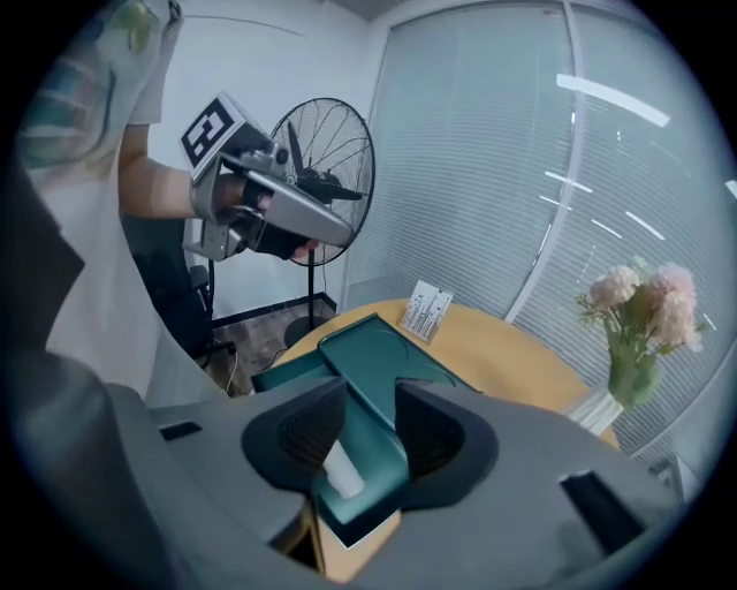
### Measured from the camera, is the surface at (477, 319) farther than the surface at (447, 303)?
yes

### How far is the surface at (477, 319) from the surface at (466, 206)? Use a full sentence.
Taking depth into account, the surface at (477, 319) and the surface at (466, 206) are 45.7 centimetres apart.

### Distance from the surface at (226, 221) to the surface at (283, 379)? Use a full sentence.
The distance of the surface at (283, 379) from the surface at (226, 221) is about 24.4 centimetres.

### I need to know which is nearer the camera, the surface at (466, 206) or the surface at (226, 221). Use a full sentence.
Of the surface at (226, 221) and the surface at (466, 206), the one nearer the lens is the surface at (226, 221).

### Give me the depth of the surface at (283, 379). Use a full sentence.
Relative to the camera, the surface at (283, 379) sits at a depth of 25.3 centimetres.

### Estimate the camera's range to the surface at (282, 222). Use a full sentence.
From the lens, the surface at (282, 222) is about 12.5 centimetres away.

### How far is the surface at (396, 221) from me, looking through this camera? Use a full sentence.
From where the picture was taken, the surface at (396, 221) is about 90.8 centimetres away.

